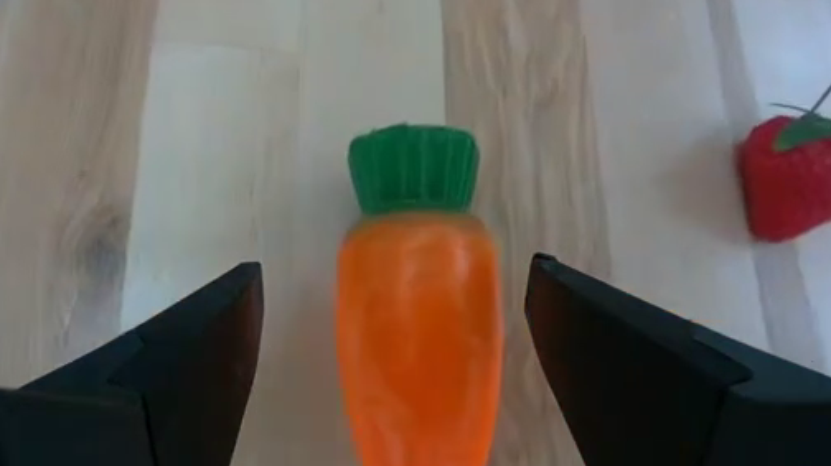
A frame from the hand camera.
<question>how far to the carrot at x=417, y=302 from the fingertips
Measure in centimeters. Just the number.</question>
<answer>0.7</answer>
